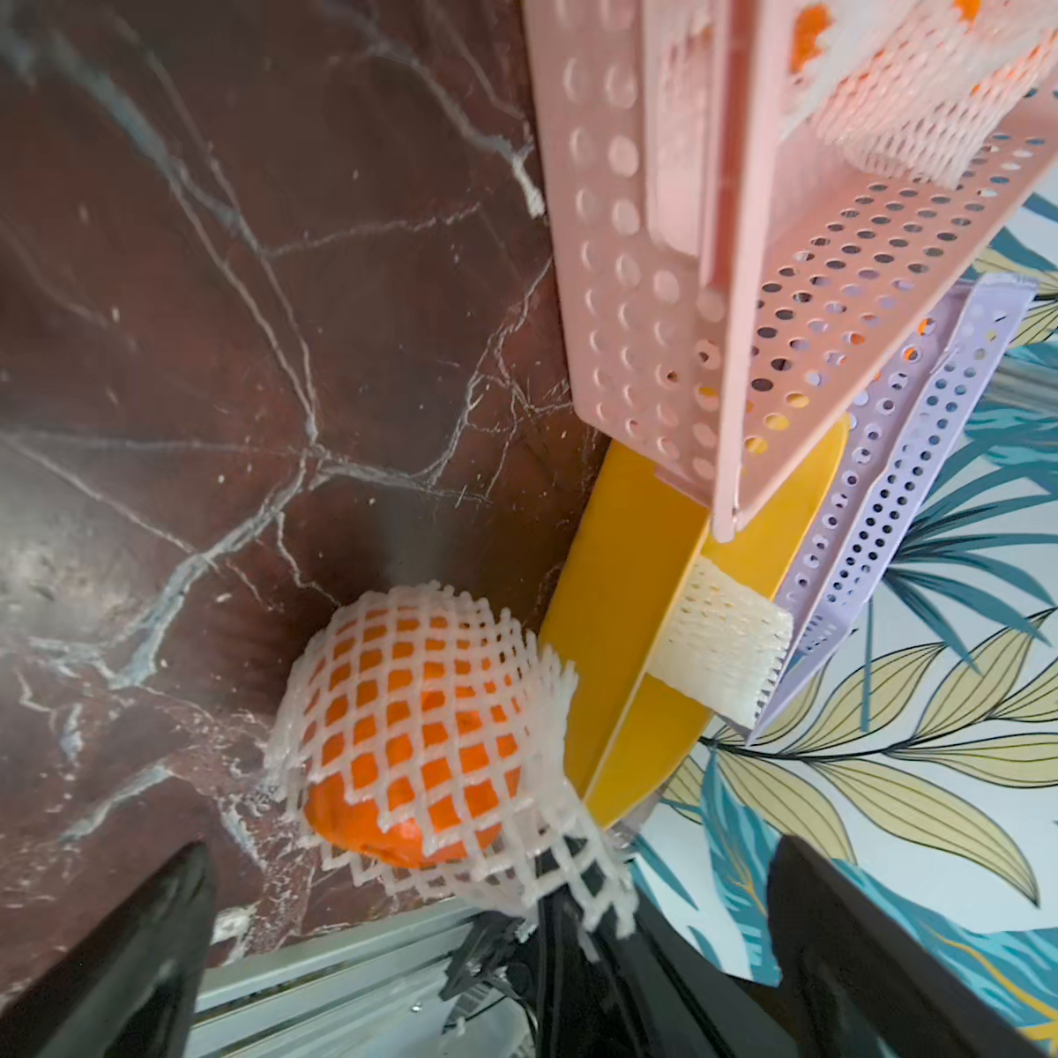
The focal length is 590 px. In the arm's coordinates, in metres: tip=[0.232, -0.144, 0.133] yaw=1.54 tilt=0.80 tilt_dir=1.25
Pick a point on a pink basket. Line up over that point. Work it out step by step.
Pink basket: at (754, 270)
Spot straight below the gripper: (192, 524)
Gap right in the picture ≈ 0.111 m
Gap up in the picture ≈ 0.057 m
Picture right, in the arm's axes = (cos(yaw), sin(yaw)) = (cos(1.54), sin(1.54)) = (0.031, 1.000)
Picture up, in the arm's axes = (-sin(yaw), cos(yaw)) = (-1.000, 0.031)
Move = gap right · picture right + gap up · picture up = 0.111 · (0.031, 1.000) + 0.057 · (-1.000, 0.031) = (-0.054, 0.113) m
Target = tip + move = (0.232, -0.144) + (-0.054, 0.113) = (0.178, -0.031) m
Distance to move = √((-0.054)² + 0.113²) = 0.125 m
Already lined up (within 0.02 m)? 0.125 ≥ 0.02, so no
